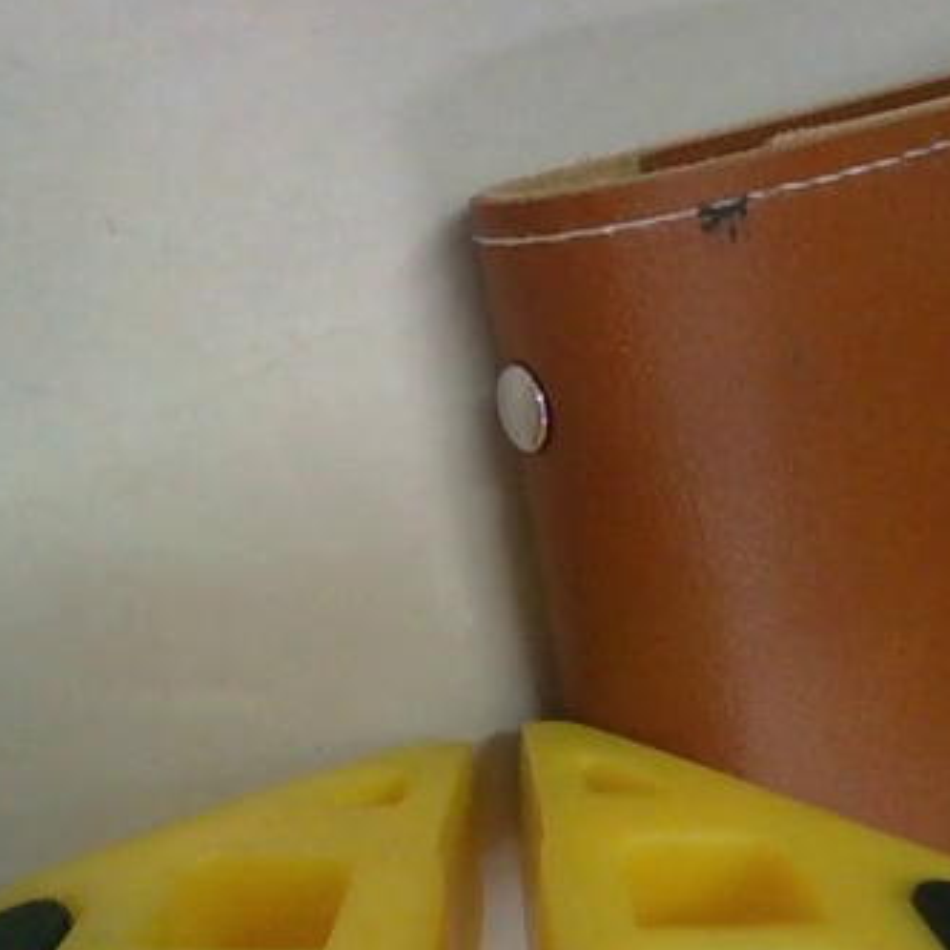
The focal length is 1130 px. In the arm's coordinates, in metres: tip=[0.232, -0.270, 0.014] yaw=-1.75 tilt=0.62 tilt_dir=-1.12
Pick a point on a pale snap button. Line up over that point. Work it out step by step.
Pale snap button: at (519, 393)
Where the gripper would land: (492, 774)
Gap right in the picture ≈ -0.002 m
Gap up in the picture ≈ 0.033 m
Picture right, in the arm's axes = (cos(yaw), sin(yaw)) = (cos(-1.75), sin(-1.75)) = (-0.178, -0.984)
Picture up, in the arm's axes = (-sin(yaw), cos(yaw)) = (0.984, -0.178)
Move = gap right × picture right + gap up × picture up = -0.002 × (-0.178, -0.984) + 0.033 × (0.984, -0.178) = (0.033, -0.004) m
Goal = tip + move = (0.232, -0.270) + (0.033, -0.004) = (0.265, -0.274) m
Distance to move = √(0.033² + (-0.004)²) = 0.033 m
Already lined up (within 0.02 m)? 0.033 ≥ 0.02, so no
